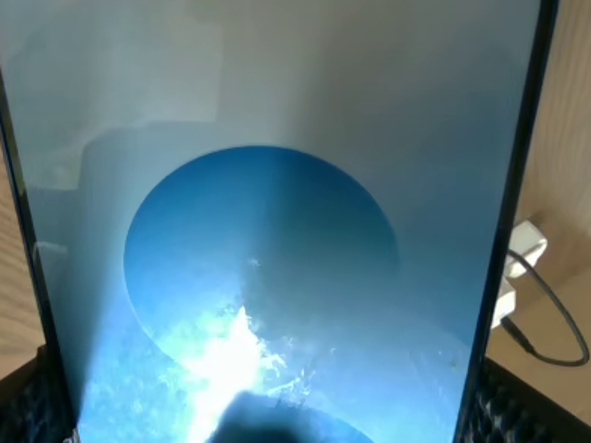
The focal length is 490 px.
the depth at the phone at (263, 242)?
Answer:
The distance between the lens and the phone at (263, 242) is 7.8 centimeters.
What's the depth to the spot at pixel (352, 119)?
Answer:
The camera is separated from the spot at pixel (352, 119) by 7.0 centimeters.
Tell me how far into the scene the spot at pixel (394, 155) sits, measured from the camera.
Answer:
Seen from the camera, the spot at pixel (394, 155) lies at a depth of 7.2 centimeters.
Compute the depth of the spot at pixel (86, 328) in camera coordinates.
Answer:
The z-distance from the camera to the spot at pixel (86, 328) is 8.3 centimeters.
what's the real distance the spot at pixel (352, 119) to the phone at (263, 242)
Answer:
The real-world distance between the spot at pixel (352, 119) and the phone at (263, 242) is approximately 2.3 centimeters.
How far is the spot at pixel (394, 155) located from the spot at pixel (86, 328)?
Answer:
The distance separating the spot at pixel (394, 155) and the spot at pixel (86, 328) is roughly 5.9 centimeters.
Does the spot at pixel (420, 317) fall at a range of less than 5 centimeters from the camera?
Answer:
no
